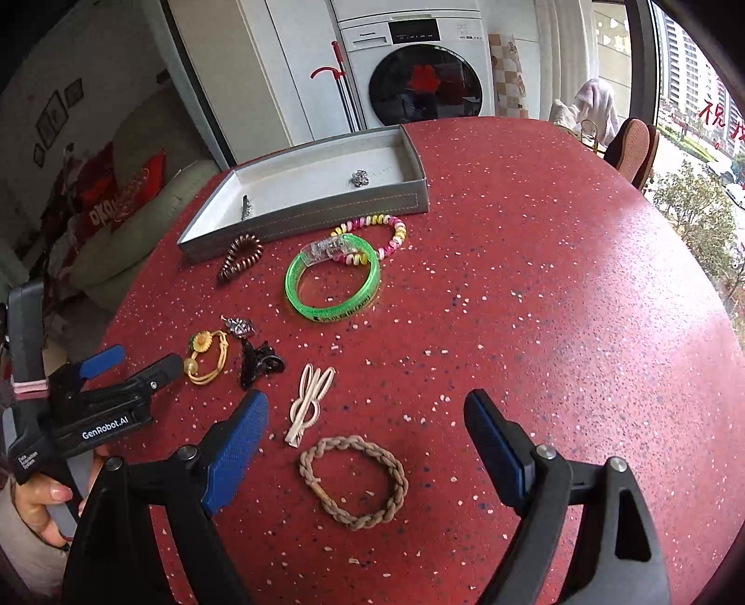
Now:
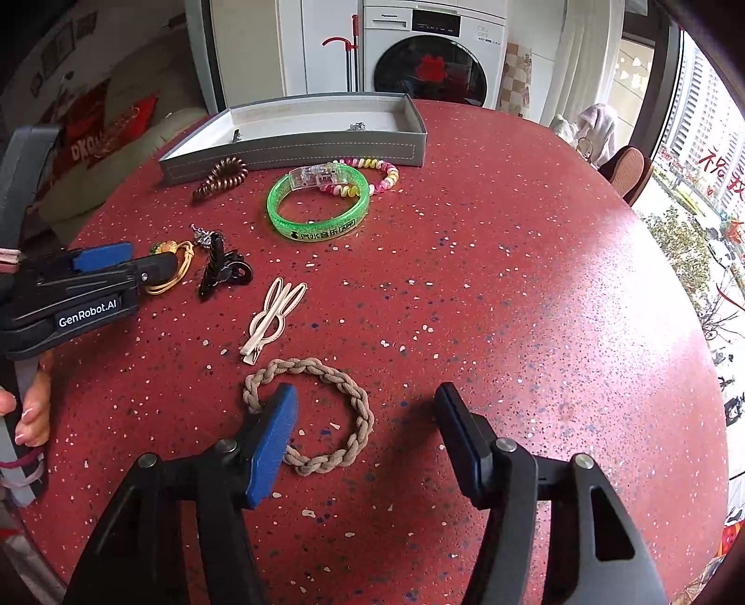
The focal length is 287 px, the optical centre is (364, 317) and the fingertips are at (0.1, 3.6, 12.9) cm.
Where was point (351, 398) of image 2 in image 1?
[388, 468]
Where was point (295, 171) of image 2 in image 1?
[306, 248]
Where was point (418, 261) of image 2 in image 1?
[433, 329]
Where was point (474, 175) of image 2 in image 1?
[481, 208]
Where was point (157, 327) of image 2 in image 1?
[209, 416]
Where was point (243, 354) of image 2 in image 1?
[287, 440]
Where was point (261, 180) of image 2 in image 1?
[277, 254]
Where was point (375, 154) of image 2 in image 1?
[380, 209]
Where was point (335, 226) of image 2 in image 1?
[351, 306]
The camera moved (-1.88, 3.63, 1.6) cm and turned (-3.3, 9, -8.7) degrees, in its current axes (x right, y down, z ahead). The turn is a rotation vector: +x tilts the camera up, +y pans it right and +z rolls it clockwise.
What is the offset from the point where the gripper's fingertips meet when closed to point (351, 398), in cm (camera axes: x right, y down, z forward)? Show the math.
In image 1: (388, 468)
Lens distortion: too large to triangulate
Depth by eye ≈ 12.7 cm
Right of the camera = (x - centre x) · depth / focal length = (351 - 364) · 12.7 / 287 = -0.6 cm
Down from the camera = (y - centre y) · depth / focal length = (398 - 317) · 12.7 / 287 = 3.6 cm
Offset = (right, down, depth) - fingertips = (-0.6, 3.6, 12.7) - (0.1, 3.6, 12.9) = (-0.7, 0.0, -0.2) cm
Between the fingers? yes
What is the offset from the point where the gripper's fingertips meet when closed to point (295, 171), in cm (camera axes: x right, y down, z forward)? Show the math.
In image 1: (306, 248)
Lens distortion: too large to triangulate
Depth by eye ≈ 20.0 cm
Right of the camera ≈ -5.4 cm
Down from the camera ≈ -11.5 cm
Offset = (right, down, depth) - fingertips = (-5.4, -11.5, 20.0) - (0.1, 3.6, 12.9) = (-5.5, -15.1, 7.1) cm
Between the fingers? no
